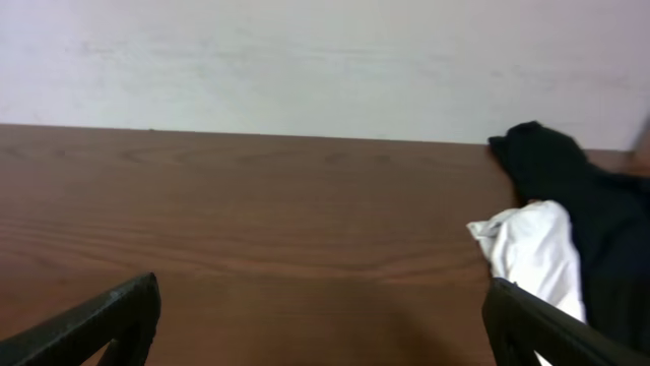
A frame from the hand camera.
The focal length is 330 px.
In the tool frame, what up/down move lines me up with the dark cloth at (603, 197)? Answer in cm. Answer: Go 10.3 cm down.
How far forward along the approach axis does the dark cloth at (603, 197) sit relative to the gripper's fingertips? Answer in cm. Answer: Roughly 26.8 cm.
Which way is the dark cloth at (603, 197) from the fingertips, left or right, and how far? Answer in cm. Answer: For the dark cloth at (603, 197): 32.6 cm right.
